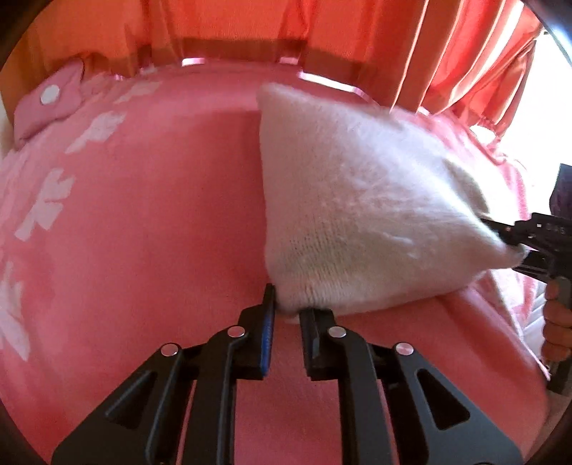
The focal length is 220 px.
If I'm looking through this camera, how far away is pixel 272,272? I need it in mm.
114
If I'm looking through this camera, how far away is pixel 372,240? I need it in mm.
111
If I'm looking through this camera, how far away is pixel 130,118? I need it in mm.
238
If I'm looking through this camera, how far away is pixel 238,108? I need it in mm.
280
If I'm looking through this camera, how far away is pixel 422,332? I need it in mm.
137
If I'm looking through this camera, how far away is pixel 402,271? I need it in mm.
118
